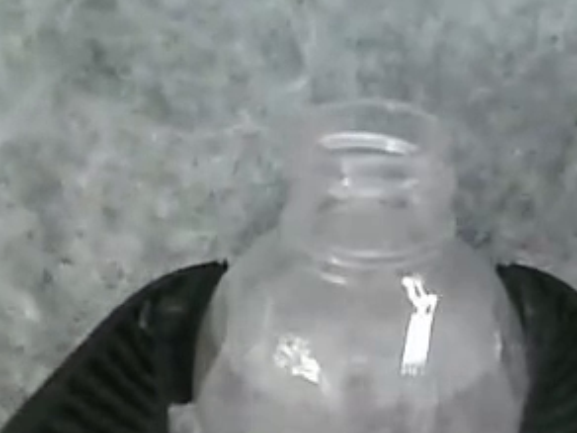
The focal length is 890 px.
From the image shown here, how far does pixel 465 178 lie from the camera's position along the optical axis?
12.5 cm

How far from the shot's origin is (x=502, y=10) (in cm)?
11.5

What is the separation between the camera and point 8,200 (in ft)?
0.436

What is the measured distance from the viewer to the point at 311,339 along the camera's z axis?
0.397 feet

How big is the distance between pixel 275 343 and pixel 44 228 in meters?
0.039

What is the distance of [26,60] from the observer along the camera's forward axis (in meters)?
0.123

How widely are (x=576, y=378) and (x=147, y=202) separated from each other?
6.4 cm

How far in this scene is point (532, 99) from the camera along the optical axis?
12.0 centimetres

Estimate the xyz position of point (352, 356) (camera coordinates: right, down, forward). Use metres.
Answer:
(0.009, 0.019, 0.121)

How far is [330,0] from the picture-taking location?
116 mm

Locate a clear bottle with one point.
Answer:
(350,384)

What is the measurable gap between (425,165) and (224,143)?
0.093ft

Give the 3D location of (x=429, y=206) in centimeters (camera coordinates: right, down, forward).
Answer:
(1.9, -0.1, 12.0)

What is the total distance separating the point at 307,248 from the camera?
121mm

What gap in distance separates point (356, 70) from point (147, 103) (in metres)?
0.029
